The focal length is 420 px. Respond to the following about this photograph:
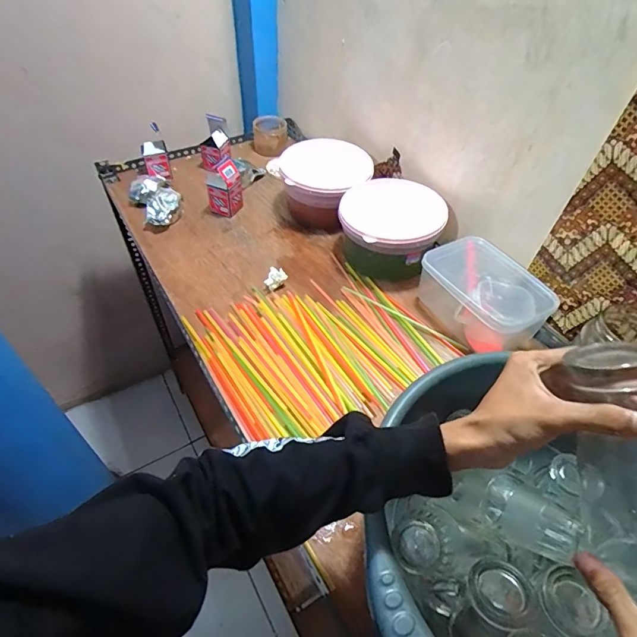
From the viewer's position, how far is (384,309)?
742 millimetres

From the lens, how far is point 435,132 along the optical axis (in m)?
0.774

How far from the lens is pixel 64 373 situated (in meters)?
1.526

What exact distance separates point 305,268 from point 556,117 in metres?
0.462

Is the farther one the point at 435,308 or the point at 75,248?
the point at 75,248

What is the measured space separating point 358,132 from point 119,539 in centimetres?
90.8

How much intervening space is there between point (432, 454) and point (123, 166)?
104.0 cm

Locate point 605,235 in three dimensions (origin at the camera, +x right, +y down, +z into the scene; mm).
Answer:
(396, -114, 580)

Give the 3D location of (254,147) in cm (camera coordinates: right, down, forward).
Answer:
(-17.4, -46.7, 114.8)

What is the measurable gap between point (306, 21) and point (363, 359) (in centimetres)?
81.9

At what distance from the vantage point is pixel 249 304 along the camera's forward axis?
741 millimetres

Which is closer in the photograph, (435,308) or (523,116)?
(523,116)

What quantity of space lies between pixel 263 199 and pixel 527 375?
0.805 m

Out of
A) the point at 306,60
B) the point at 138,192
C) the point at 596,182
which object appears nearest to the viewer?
the point at 596,182

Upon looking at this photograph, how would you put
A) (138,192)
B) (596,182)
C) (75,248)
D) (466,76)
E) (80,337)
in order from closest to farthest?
(596,182), (466,76), (138,192), (75,248), (80,337)

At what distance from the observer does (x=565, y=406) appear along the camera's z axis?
0.276m

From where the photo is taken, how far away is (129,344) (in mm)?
1509

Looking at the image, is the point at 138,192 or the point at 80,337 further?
the point at 80,337

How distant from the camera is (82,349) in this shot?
1.485m

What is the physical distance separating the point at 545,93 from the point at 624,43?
0.102 meters

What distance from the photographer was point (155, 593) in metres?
0.256

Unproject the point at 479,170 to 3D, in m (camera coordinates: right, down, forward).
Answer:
(0.276, -0.253, 0.720)

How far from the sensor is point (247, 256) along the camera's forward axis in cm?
83.8
